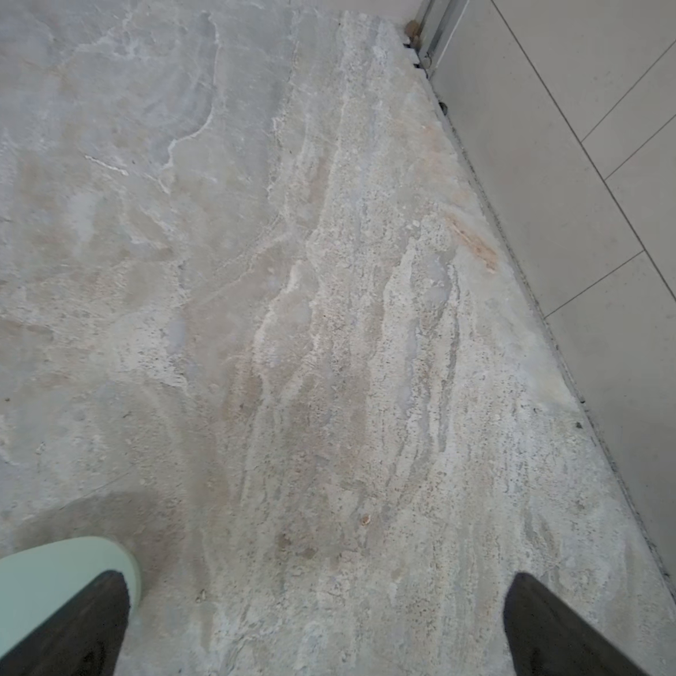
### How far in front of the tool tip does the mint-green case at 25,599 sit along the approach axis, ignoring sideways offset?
3.3 cm

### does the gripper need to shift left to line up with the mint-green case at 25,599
yes

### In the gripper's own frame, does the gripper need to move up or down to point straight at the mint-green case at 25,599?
down

